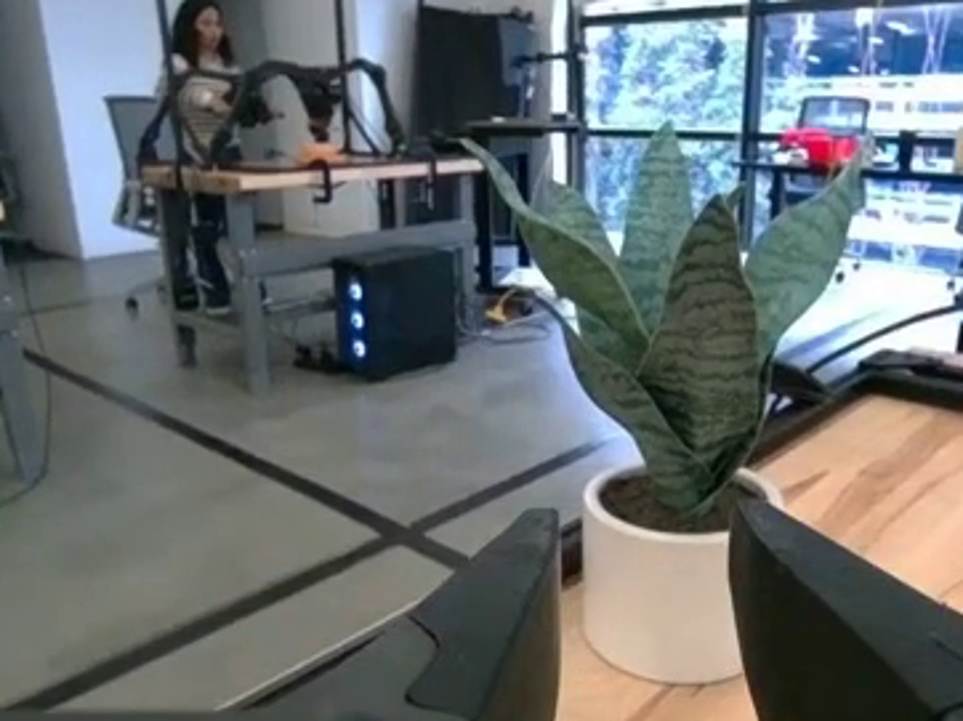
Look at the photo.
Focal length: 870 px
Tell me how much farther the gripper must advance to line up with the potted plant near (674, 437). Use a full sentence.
The fingertips would draw level with the potted plant near (674, 437) after a forward move of 249 millimetres.
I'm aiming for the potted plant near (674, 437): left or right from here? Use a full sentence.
For alignment with the potted plant near (674, 437), the direction of travel is right.
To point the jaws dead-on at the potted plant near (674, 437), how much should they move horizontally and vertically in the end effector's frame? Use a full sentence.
The alignment correction needed for the potted plant near (674, 437) in the gripper's own frame is 38 millimetres to the right and 91 millimetres down.
